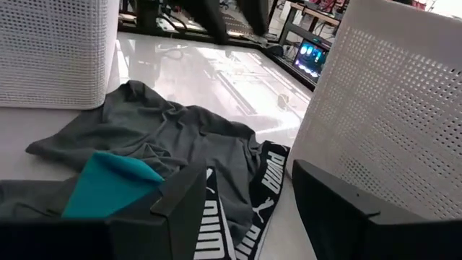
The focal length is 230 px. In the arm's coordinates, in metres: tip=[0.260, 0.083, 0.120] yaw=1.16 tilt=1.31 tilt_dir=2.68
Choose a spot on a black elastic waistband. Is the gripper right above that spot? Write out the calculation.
Black elastic waistband: pixel (267, 180)
Spot straight below the gripper: below the picture
Offset right in the picture ~ 0.062 m
Offset up in the picture ~ 0.116 m
Picture right, in the arm's axes = (cos(yaw), sin(yaw)) = (cos(1.16), sin(1.16)) = (0.399, 0.917)
Picture up, in the arm's axes = (-sin(yaw), cos(yaw)) = (-0.917, 0.399)
Move = offset right * picture right + offset up * picture up = 0.062 * (0.399, 0.917) + 0.116 * (-0.917, 0.399) = (-0.082, 0.103) m
New position = tip + move = (0.260, 0.083) + (-0.082, 0.103) = (0.178, 0.186) m
Distance to move = sqrt((-0.082)**2 + 0.103**2) = 0.132 m
Lined up (within 0.02 m)? 0.132 >= 0.02, so no
